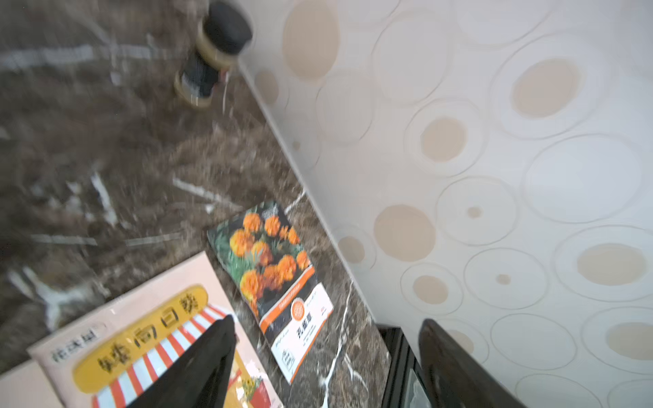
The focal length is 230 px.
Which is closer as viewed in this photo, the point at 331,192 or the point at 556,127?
the point at 556,127

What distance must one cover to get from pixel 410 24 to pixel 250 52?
0.913 feet

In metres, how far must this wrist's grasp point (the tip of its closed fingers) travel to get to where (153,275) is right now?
0.17

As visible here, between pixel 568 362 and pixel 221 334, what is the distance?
52.7cm

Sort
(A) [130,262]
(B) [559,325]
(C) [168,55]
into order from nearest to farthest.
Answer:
(A) [130,262] < (C) [168,55] < (B) [559,325]

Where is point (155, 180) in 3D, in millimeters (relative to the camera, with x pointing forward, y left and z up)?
(216, 158, 21)

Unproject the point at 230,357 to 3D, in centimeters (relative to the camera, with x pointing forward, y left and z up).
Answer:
(9.3, 3.8, -5.9)

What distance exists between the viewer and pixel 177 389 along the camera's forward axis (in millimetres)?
62

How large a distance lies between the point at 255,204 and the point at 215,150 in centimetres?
7.7

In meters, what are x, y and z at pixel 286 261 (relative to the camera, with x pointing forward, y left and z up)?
(0.305, 0.049, -0.072)

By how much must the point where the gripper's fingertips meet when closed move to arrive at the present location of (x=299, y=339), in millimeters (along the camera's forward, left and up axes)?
(183, 29, -104)

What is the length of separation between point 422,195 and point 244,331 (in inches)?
12.06

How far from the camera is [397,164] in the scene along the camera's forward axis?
1.210 feet

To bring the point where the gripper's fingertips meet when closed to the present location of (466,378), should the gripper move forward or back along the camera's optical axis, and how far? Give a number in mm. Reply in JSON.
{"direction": "back", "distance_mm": 31}

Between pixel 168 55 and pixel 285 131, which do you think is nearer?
pixel 168 55

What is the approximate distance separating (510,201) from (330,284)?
0.28 m

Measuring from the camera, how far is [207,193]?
25.1 centimetres

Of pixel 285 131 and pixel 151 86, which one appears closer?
pixel 151 86

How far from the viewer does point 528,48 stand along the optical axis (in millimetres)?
258

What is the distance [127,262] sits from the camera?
0.595 ft

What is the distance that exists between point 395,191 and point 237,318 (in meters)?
0.29

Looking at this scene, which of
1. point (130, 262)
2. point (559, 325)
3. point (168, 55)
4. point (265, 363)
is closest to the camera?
point (130, 262)

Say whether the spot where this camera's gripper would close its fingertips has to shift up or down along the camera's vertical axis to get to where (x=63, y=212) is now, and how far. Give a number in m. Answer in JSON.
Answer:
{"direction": "up", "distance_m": 0.045}

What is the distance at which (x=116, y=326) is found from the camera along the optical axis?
16.3 centimetres

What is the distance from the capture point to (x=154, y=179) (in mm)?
215

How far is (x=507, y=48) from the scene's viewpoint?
0.27 m

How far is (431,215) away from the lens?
0.37 metres
